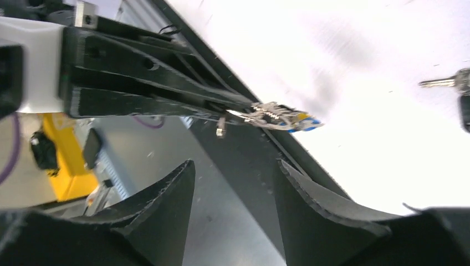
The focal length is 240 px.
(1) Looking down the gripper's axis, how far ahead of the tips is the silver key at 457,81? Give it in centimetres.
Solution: 13.5 centimetres
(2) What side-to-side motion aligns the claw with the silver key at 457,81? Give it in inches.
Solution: right 9.9 inches
